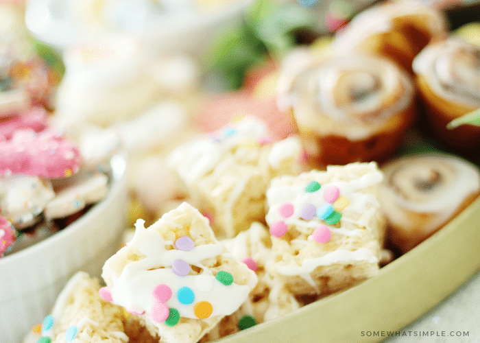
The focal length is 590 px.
Guess how far the rice krispie treat near x=325, y=228 is from the lens.
Answer: About 0.173 metres
Find the distance between the cinnamon roll near x=351, y=108 and the camera.
Answer: About 0.212 metres
Tell me the distance between the camera and pixel x=385, y=285.
Answer: About 0.170 metres
Estimate depth: pixel x=393, y=42.
Answer: About 0.241 metres
